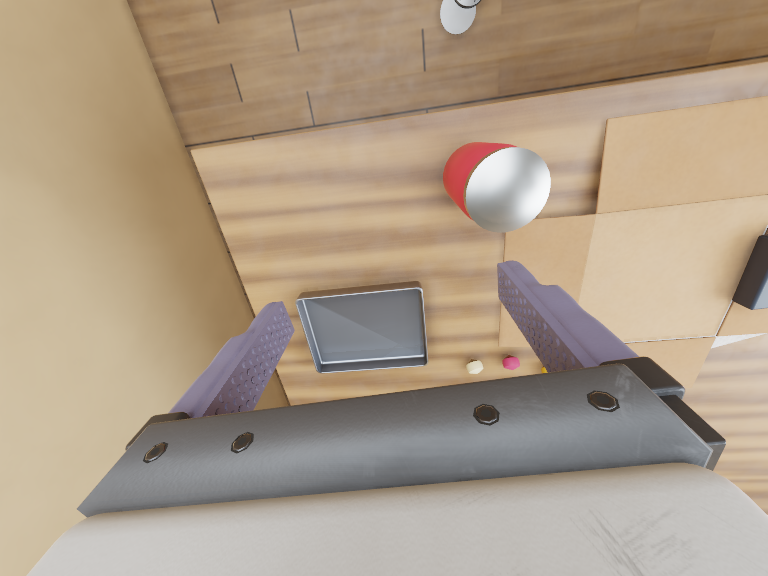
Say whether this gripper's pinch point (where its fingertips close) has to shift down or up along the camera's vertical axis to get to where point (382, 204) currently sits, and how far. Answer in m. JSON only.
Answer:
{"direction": "up", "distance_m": 0.111}

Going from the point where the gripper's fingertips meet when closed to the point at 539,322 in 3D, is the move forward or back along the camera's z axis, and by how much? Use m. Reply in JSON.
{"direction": "back", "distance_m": 0.052}

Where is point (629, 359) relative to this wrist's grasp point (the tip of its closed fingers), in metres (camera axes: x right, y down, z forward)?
(0.059, 0.012, -0.080)

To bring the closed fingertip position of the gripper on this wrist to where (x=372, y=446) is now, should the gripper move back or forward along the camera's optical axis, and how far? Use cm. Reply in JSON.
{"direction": "back", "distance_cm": 9.8}

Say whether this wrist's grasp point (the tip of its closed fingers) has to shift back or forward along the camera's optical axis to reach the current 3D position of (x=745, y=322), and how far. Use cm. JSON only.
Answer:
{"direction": "forward", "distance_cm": 24.9}

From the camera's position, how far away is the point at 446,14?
0.828 m

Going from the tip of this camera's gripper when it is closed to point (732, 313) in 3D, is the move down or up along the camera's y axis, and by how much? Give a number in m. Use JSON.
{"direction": "down", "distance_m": 0.029}

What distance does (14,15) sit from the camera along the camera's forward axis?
0.589 meters

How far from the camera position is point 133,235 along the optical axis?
799 mm

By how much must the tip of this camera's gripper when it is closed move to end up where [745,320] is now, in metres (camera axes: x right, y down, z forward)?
(0.496, 0.039, 0.247)

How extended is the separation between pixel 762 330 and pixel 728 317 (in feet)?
0.196

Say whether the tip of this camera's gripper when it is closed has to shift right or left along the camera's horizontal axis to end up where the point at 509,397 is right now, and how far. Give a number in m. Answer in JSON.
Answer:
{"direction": "right", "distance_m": 0.022}

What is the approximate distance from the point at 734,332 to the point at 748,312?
0.033 m

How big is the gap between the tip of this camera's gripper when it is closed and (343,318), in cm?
29.9

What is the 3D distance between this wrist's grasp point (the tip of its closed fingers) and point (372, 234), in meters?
0.243

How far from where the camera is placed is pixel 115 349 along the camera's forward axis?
2.369 feet

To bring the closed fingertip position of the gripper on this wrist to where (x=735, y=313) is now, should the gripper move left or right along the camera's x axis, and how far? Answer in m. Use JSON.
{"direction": "right", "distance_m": 0.477}

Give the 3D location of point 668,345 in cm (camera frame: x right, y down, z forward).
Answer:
(41.6, 8.4, 42.4)

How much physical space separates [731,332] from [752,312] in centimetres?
3.5

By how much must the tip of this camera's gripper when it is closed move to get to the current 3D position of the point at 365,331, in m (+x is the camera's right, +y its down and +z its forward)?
(-0.031, 0.062, 0.299)
